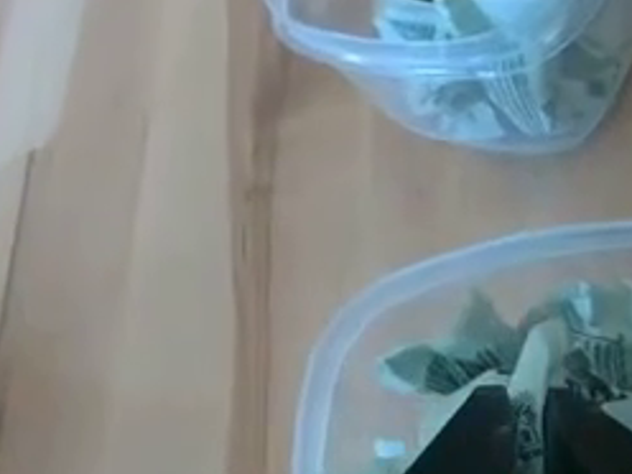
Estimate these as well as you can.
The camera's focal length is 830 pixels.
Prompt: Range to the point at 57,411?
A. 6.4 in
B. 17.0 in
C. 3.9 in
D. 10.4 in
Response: D. 10.4 in

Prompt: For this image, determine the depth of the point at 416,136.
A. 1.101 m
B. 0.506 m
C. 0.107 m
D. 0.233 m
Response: D. 0.233 m

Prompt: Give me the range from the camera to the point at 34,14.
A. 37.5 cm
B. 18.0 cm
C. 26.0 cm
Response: A. 37.5 cm

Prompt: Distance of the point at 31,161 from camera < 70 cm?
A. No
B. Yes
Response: B. Yes

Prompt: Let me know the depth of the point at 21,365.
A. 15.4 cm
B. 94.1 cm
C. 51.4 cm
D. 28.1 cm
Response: D. 28.1 cm

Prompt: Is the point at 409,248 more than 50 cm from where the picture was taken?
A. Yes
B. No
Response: B. No

